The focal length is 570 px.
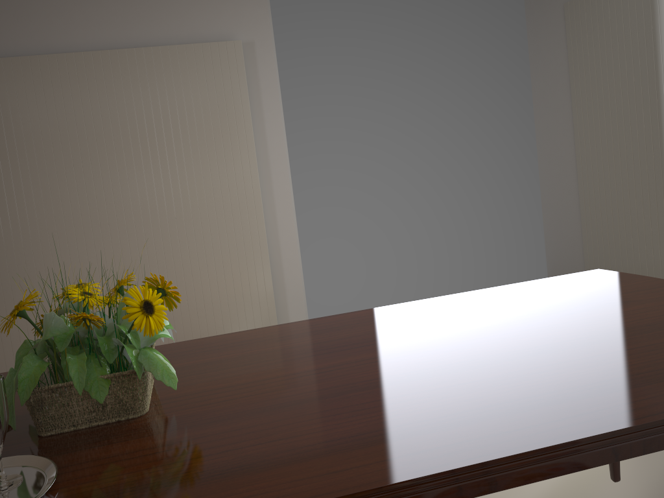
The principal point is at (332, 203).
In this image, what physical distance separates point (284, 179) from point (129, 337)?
9.71 feet

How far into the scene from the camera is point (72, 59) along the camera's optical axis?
349 centimetres

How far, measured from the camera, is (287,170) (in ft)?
12.7

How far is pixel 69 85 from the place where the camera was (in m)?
3.50

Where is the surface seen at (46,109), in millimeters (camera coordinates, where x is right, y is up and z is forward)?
(-1732, 569, 3477)

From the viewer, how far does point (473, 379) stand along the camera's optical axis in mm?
940

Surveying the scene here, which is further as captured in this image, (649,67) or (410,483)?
(649,67)

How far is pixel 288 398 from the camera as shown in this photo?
0.95 metres

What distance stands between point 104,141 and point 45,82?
0.48 m

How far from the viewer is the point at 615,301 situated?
1259mm

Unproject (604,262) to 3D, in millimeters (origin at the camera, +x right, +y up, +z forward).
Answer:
(1742, -383, 3672)

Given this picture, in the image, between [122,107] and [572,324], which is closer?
[572,324]

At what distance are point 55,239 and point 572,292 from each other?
10.3 ft

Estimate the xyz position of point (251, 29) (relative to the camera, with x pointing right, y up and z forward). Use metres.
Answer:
(-0.53, 1.14, 3.77)

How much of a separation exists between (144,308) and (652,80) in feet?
10.1

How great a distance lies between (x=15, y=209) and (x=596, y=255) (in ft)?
12.0

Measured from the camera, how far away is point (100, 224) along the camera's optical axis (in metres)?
3.58

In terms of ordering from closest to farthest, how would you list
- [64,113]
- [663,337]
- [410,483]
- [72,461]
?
[410,483], [72,461], [663,337], [64,113]

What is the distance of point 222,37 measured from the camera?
373 cm

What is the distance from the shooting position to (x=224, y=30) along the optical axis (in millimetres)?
3736

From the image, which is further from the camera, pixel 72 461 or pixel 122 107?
pixel 122 107

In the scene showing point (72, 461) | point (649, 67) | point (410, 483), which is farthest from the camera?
point (649, 67)

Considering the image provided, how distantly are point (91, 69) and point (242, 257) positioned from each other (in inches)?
59.0
